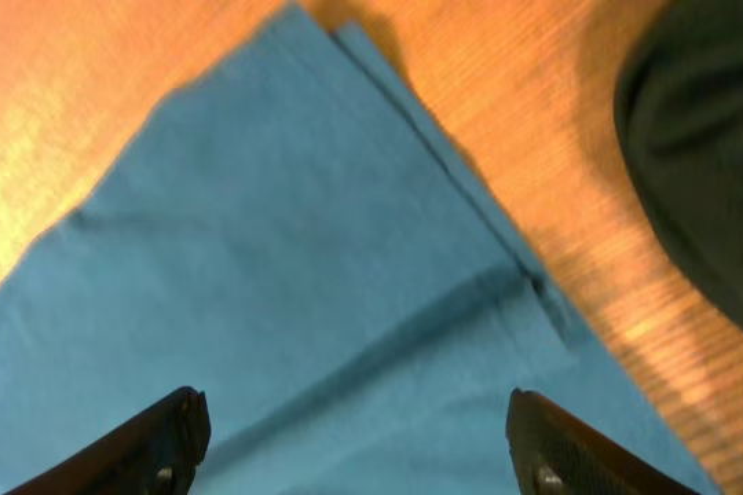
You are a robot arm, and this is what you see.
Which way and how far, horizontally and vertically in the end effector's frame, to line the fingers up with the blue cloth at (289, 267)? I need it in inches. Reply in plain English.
The in-plane displacement from the gripper axis to the blue cloth at (289, 267) amounts to 1.6 inches left and 1.8 inches down.
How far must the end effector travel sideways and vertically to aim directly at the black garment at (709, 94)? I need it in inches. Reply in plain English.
5.0 inches right and 2.2 inches up should do it.
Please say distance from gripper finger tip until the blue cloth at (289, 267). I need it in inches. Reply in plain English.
6.5 inches.
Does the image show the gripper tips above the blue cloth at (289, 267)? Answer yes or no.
No.
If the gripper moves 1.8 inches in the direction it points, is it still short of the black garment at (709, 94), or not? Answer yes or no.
Yes
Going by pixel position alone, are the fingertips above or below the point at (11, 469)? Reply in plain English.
In the image, the fingertips are above the point at (11, 469).
